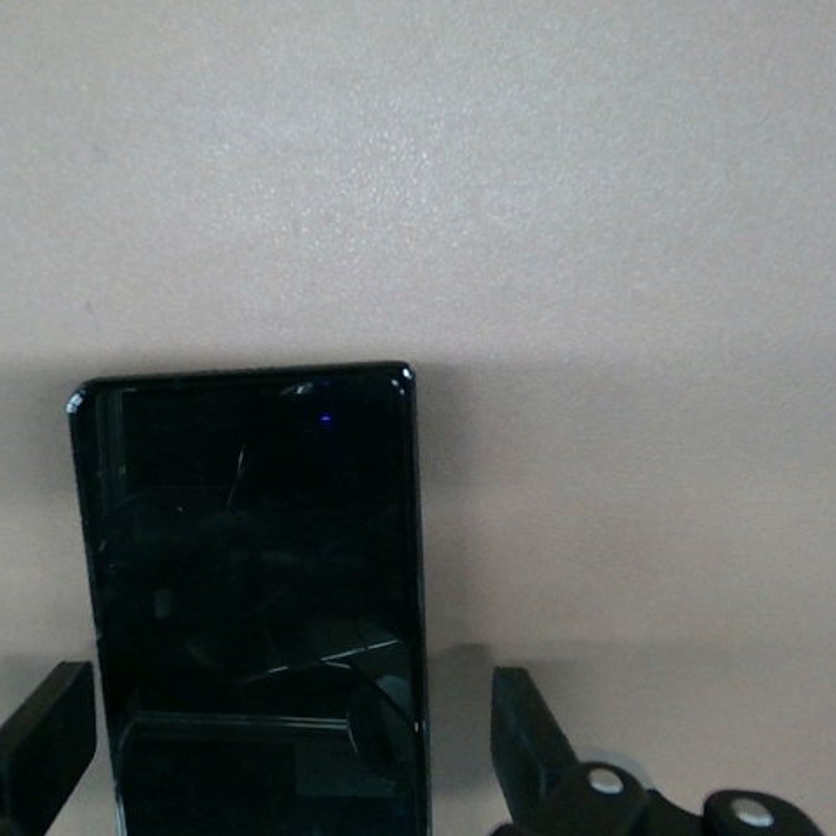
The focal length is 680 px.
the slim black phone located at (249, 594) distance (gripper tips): 3.8 cm
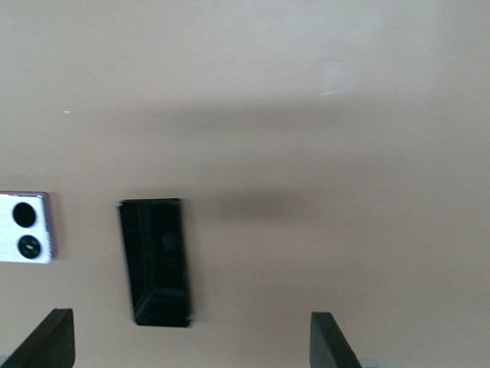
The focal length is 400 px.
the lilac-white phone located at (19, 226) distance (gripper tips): 37.4 cm
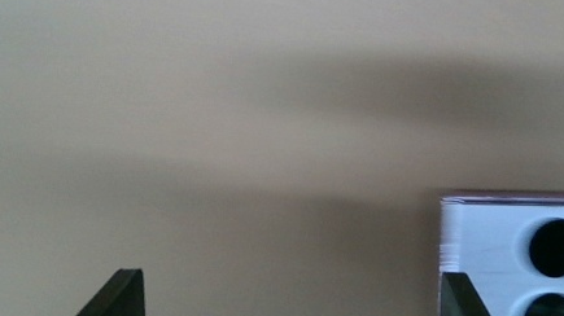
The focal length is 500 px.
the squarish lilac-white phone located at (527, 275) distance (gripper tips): 14.3 cm
